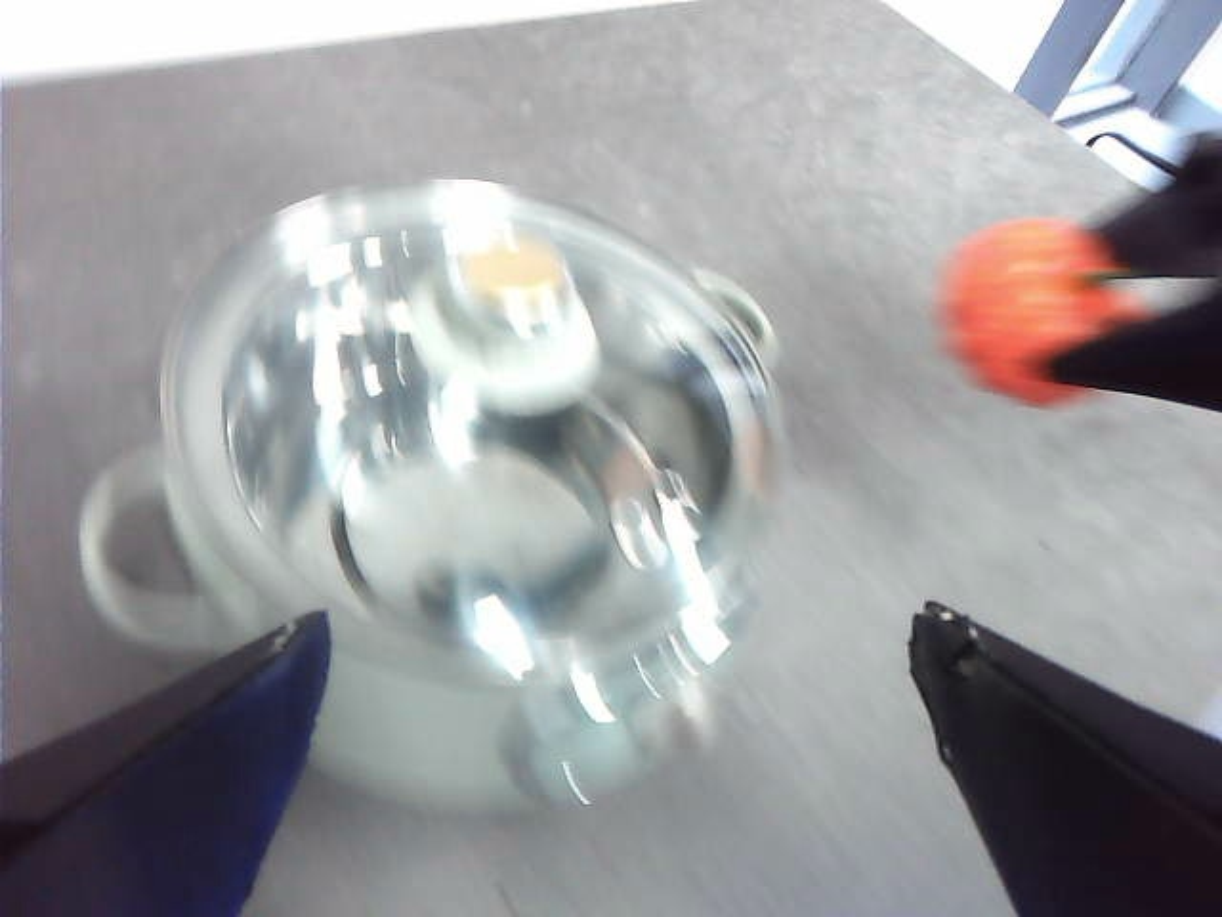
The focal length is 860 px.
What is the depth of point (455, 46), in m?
0.78
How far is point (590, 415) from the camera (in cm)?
45.1
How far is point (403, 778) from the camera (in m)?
0.34
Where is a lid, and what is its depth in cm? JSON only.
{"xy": [384, 467], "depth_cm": 45.4}
